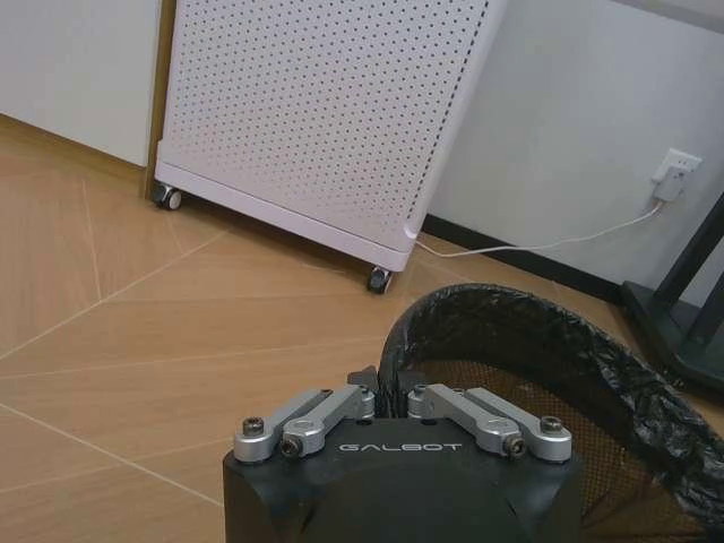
The range from the camera to the spot at (494, 126) is 119.3 cm.
Measured from the camera, the spot at (127, 506) is 39.4 cm away.
Comparing the spot at (670, 66) and the spot at (339, 343), the smaller distance from the camera belongs to the spot at (339, 343).
The direct distance between the spot at (505, 166) and the spot at (20, 224) works out to 110.0 cm.
Between the spot at (505, 166) and the spot at (29, 309), the one lying at greater depth is the spot at (505, 166).
From where the picture was taken, the spot at (20, 224) is about 73.2 cm away.
